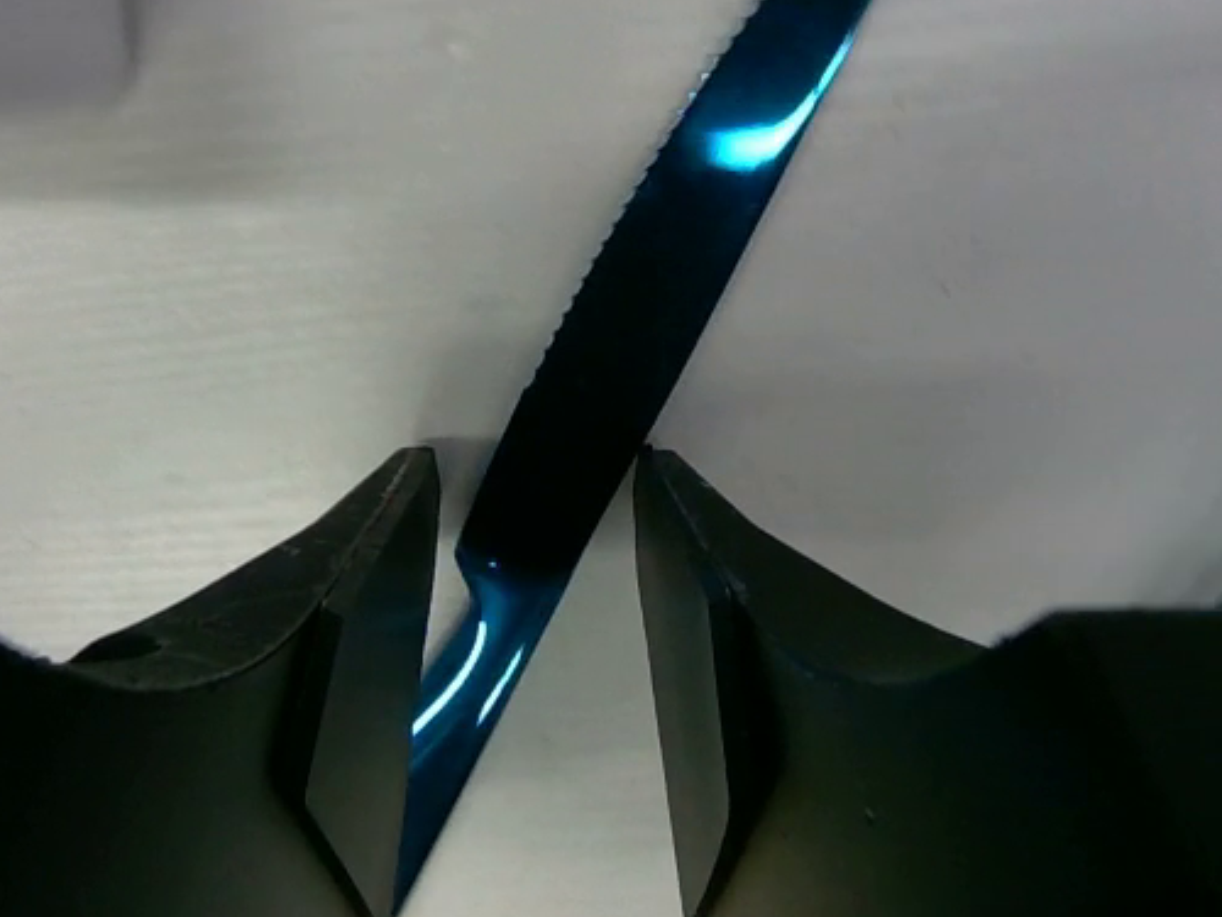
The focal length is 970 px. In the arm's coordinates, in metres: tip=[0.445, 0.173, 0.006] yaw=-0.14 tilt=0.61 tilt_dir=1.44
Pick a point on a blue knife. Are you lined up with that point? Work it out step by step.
Blue knife: at (651, 289)
Spot straight below the gripper: (532, 463)
Offset right in the picture ≈ 0.017 m
Offset up in the picture ≈ 0.028 m
Picture right, in the arm's axes = (cos(yaw), sin(yaw)) = (cos(-0.14), sin(-0.14)) = (0.990, -0.140)
Picture up, in the arm's axes = (-sin(yaw), cos(yaw)) = (0.140, 0.990)
Move = offset right · picture right + offset up · picture up = 0.017 · (0.990, -0.140) + 0.028 · (0.140, 0.990) = (0.021, 0.025) m
New position = tip + move = (0.445, 0.173) + (0.021, 0.025) = (0.466, 0.198) m
Length of the move = √(0.021² + 0.025²) = 0.033 m
Lined up (within 0.02 m)? 0.033 ≥ 0.02, so no
